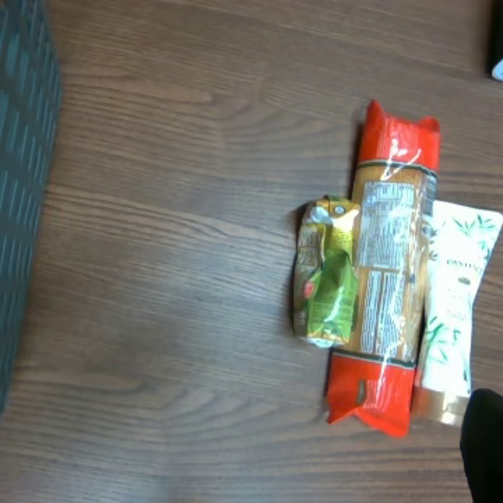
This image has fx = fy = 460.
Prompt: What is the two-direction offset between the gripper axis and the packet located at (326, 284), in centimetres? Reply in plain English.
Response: In the end effector's frame, pointing the fingers straight at the packet located at (326, 284) calls for a shift of 9.2 cm right and 12.5 cm down.

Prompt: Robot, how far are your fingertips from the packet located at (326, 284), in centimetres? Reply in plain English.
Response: Measured at the fingertips, my distance to the packet located at (326, 284) is 31.0 cm.

